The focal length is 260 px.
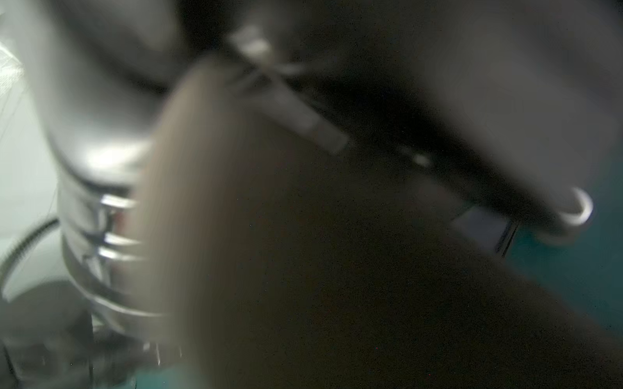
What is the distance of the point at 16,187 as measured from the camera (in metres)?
0.496

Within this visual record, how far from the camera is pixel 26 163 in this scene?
1.635ft

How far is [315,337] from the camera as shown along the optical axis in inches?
2.77

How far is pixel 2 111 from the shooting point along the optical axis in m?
0.460

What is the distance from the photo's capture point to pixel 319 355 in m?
0.068

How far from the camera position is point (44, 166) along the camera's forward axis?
523mm

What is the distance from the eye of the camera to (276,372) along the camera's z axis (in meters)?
0.067
